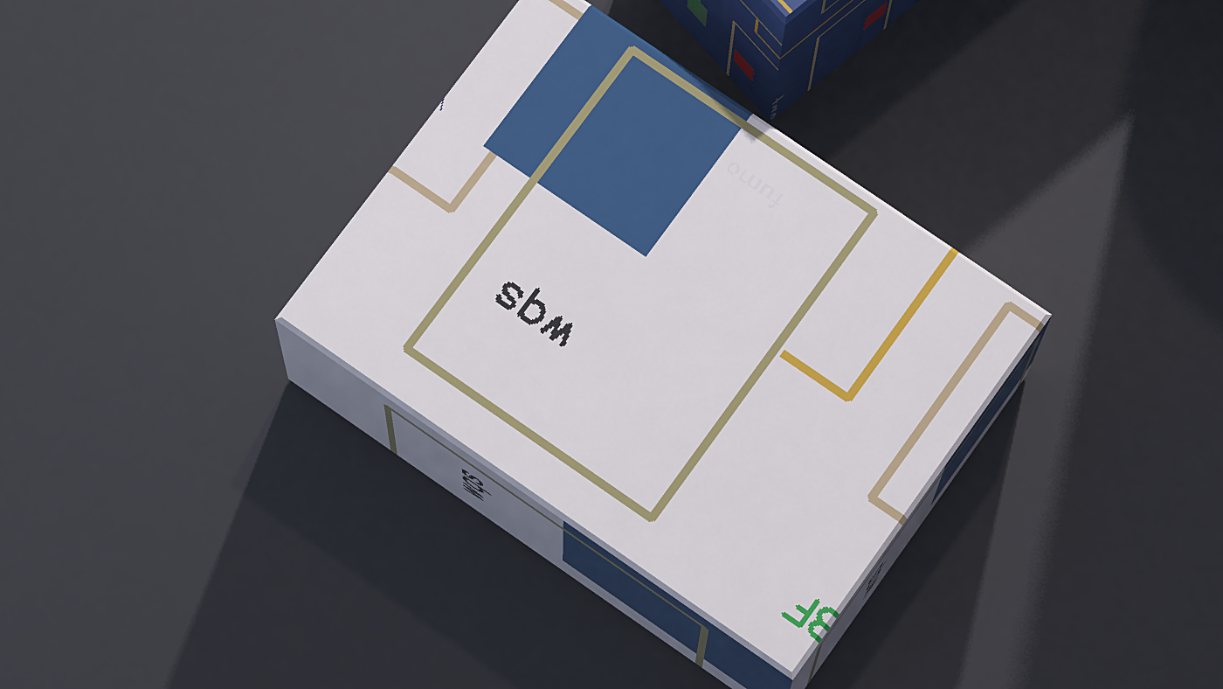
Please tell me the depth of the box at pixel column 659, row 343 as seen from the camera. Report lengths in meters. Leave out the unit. 0.665
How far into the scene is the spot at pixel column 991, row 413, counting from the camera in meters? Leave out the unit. 0.681
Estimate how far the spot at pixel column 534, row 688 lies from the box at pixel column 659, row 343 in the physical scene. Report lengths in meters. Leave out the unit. 0.065
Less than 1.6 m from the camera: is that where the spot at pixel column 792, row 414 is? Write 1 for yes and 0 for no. 1
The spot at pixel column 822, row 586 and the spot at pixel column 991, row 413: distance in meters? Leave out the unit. 0.048
